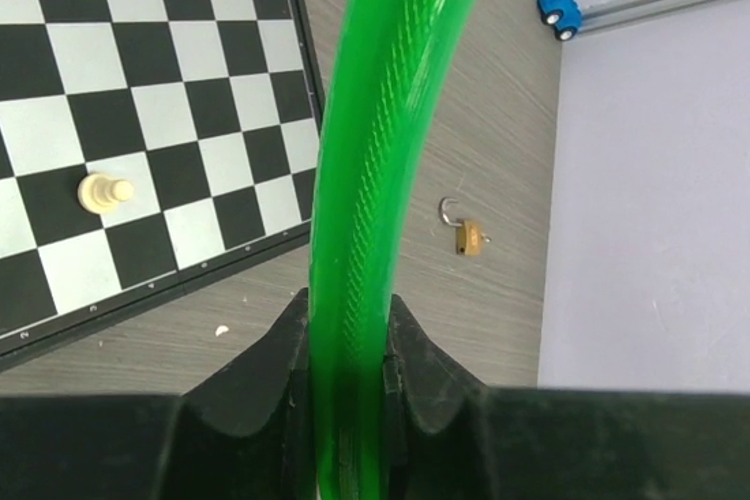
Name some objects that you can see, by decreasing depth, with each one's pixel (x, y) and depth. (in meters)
- brass padlock: [469, 237]; 0.622 m
- beige chess piece: [97, 192]; 0.299 m

